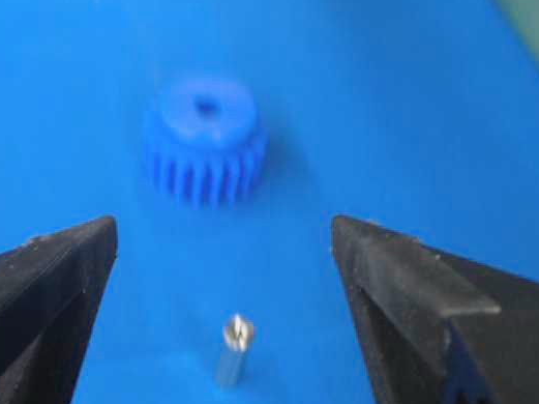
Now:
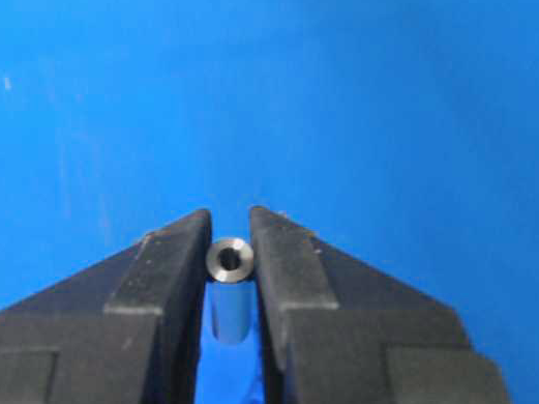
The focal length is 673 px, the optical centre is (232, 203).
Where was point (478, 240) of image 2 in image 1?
[410, 108]
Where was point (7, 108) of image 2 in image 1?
[92, 0]
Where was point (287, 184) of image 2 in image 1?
[282, 63]
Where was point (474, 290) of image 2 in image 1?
[404, 134]
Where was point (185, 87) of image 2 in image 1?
[216, 2]
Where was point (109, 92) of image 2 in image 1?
out of view
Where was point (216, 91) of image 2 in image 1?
[238, 7]
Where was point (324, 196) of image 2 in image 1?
[307, 72]
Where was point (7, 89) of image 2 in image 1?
out of view
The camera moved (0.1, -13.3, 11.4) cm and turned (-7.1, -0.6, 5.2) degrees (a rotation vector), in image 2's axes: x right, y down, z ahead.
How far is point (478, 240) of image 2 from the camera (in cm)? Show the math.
Match in image 1: (410, 108)
Lens distortion: small
Without the rotation = (410, 108) rotated by (7.1, 0.6, -5.2) degrees = (409, 4)
Disparity in y = 4 - 240 = -236 px
Pixels from centre = 4 - 203 = -199 px
Depth = (focal length * move down - pixels from centre * move ahead) / disparity = (673 * (-13.3) - (-199) * 11.4) / (-236) = (-8950.9 - (-2268.6)) / (-236) = -6682.3 / (-236) = 28.3 cm
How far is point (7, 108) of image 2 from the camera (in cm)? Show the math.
Match in image 1: (92, 0)
Lens distortion: small
Without the rotation = (92, 0) rotated by (7.1, 0.6, -5.2) degrees = (71, -80)
Disparity in y = -80 - 108 = -188 px
Pixels from centre = -80 - 203 = -283 px
Depth = (focal length * move down - pixels from centre * move ahead) / disparity = (673 * (-13.3) - (-283) * 11.4) / (-188) = (-8950.9 - (-3226.2)) / (-188) = -5724.7 / (-188) = 30.5 cm
